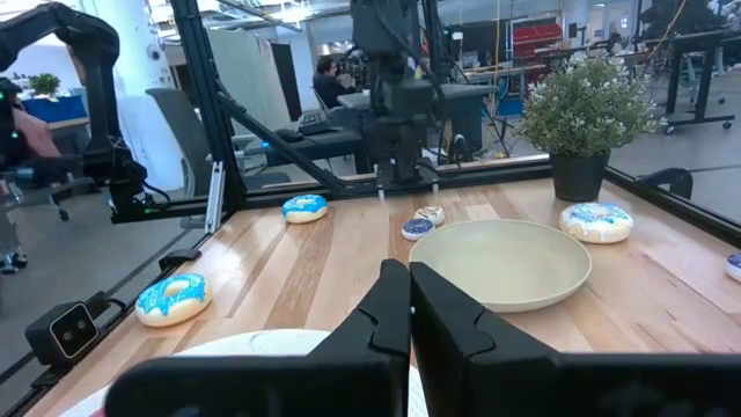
1. Give the along-axis distance from the fingertip plane to the big white plate at (513, 261). No need to be exact. Don't use digits.
Three hundred eight millimetres.
2. What side-to-side motion aligns the claw with the big white plate at (513, 261)? No need to be exact. Don't use digits.
One hundred sixty-one millimetres to the right.
